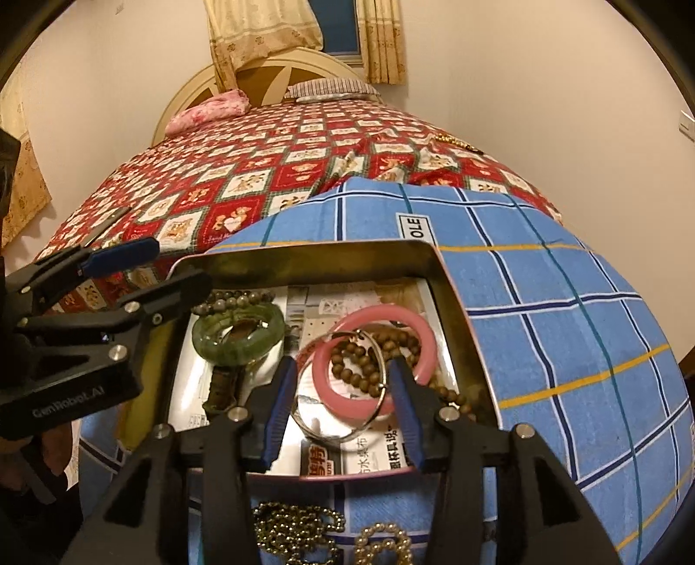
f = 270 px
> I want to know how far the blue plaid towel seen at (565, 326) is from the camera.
6.5in
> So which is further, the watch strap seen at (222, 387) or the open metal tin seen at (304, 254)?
The open metal tin
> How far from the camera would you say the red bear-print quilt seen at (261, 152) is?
20.4in
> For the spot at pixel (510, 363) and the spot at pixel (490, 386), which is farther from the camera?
The spot at pixel (510, 363)
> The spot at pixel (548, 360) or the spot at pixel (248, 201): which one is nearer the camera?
The spot at pixel (548, 360)
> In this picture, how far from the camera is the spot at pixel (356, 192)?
11.5in
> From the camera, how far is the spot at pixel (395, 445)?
5.1in
